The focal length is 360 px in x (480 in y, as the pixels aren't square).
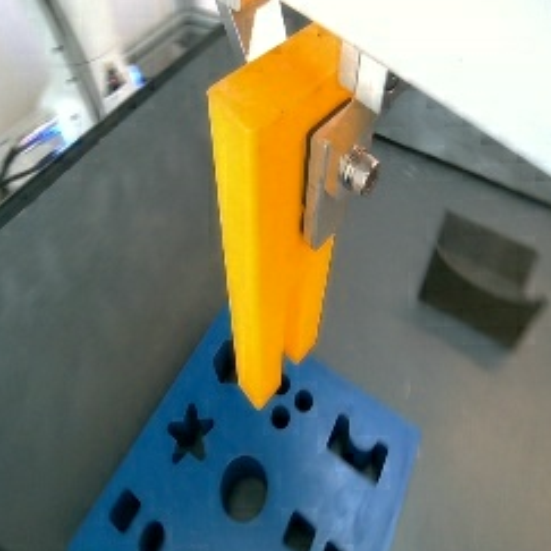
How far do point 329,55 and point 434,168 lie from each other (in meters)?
0.543

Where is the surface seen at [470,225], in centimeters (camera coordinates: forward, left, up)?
(48.3, -26.7, 5.1)

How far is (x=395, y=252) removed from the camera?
20.05 inches

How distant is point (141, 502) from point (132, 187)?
0.248 meters

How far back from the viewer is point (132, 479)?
322 millimetres

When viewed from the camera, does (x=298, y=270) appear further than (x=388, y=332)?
No

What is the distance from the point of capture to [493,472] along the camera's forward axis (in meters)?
0.361

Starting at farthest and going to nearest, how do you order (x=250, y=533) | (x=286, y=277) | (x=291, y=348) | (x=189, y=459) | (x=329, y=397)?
(x=329, y=397)
(x=189, y=459)
(x=250, y=533)
(x=291, y=348)
(x=286, y=277)

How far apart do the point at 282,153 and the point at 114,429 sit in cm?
34.3

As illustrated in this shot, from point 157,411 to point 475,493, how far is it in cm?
32.3

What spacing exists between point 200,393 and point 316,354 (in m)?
0.146

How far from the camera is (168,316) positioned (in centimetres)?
41.7

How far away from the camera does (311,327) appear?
0.212 m

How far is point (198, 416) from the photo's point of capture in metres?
0.350

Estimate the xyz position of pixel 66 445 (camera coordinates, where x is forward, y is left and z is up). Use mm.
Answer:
(343, 203, -124)

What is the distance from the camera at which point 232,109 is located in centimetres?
10.8

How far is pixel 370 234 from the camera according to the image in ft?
1.734

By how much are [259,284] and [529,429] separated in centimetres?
38.5

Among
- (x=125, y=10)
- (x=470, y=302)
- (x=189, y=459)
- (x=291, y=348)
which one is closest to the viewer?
(x=291, y=348)

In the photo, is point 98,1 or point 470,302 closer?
point 470,302

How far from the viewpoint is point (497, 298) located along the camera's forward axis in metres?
0.397

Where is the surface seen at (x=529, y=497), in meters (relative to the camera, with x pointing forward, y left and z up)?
(0.348, -0.251, -0.165)

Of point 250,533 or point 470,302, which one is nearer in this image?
point 250,533
